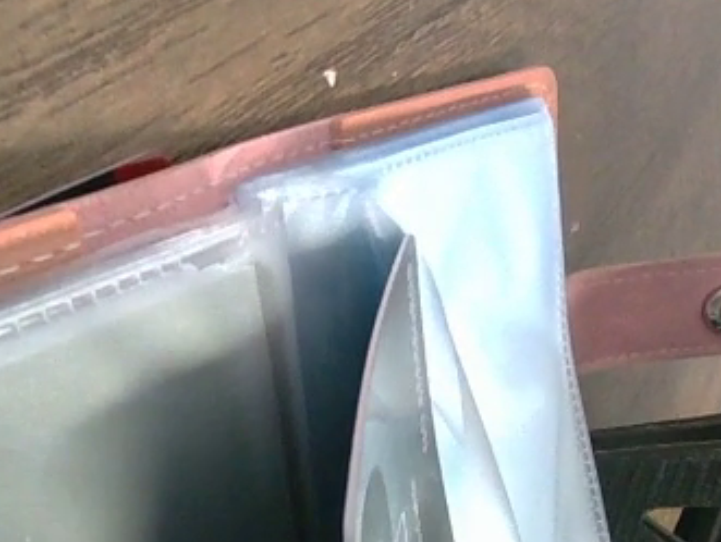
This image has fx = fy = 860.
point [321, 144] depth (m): 0.102
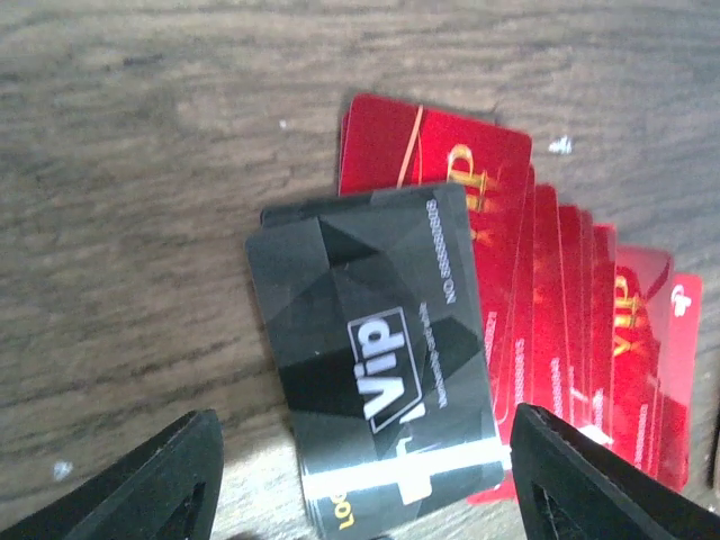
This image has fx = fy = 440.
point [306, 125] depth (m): 0.112
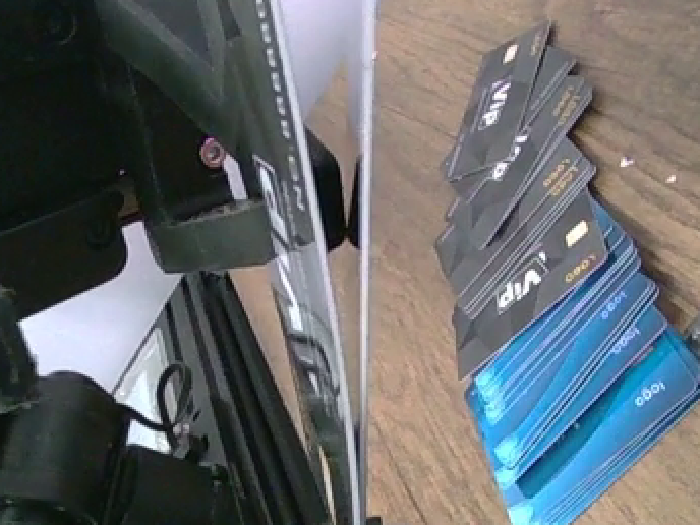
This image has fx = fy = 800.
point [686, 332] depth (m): 0.268
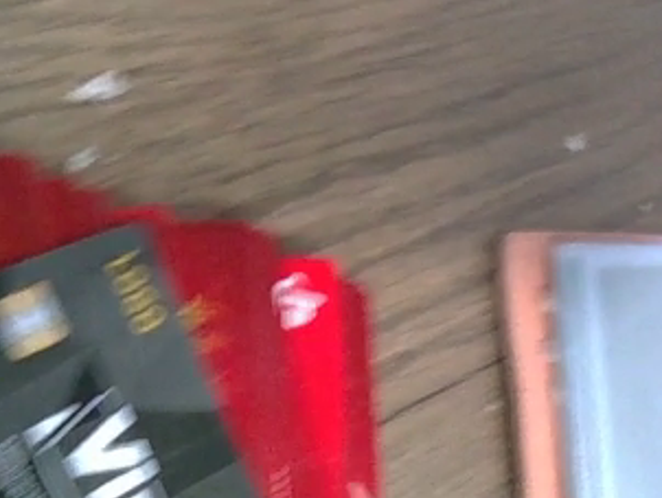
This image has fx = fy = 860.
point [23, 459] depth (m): 0.156
